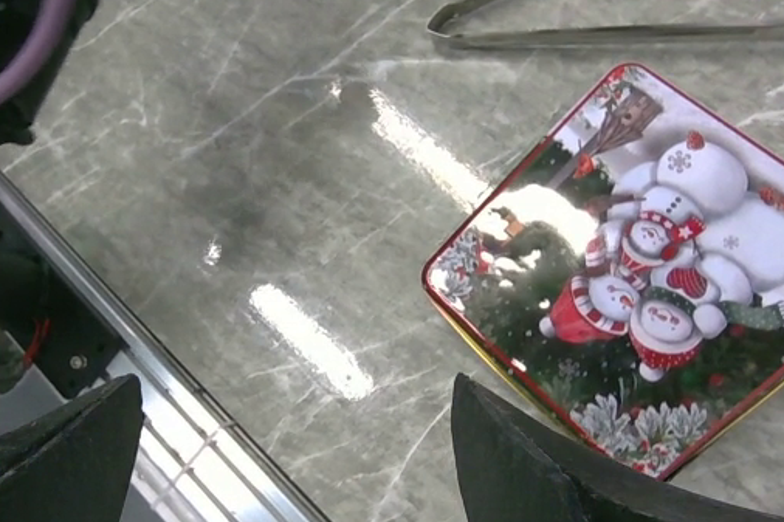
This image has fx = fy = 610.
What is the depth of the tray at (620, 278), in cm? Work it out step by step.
Actual size ≈ 17.0 cm
Opposite edges: (531, 399), (769, 152)
Size in the image = √((769 - 531)² + (399 - 152)²) = 343 px
Depth = focal length · actual size / size in the image = 610 · 17.0 / 343 = 30.2 cm
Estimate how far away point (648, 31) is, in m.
0.375
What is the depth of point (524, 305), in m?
0.336
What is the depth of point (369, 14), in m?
0.431
